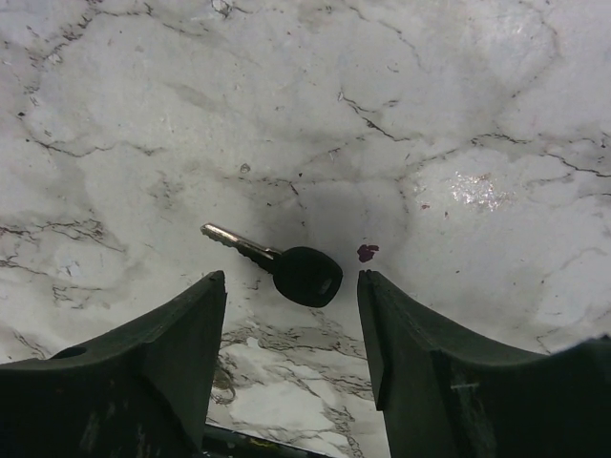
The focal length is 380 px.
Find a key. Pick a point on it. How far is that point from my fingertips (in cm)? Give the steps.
Where the fingertips would meet: pixel (293, 280), depth ≈ 14.9 cm
Key: pixel (306, 276), depth ≈ 16.2 cm
Ahead = object depth − fingertip depth = 16.2 − 14.9 = 1.3 cm
Right of the fingertips ≈ 0.5 cm
Down from the fingertips ≈ 0.0 cm
Distance = √(ahead² + right² + down²) = √(1.3² + 0.5² + 0.0²) = 1.4 cm
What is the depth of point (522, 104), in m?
0.126
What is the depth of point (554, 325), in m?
0.165
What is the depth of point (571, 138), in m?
0.129
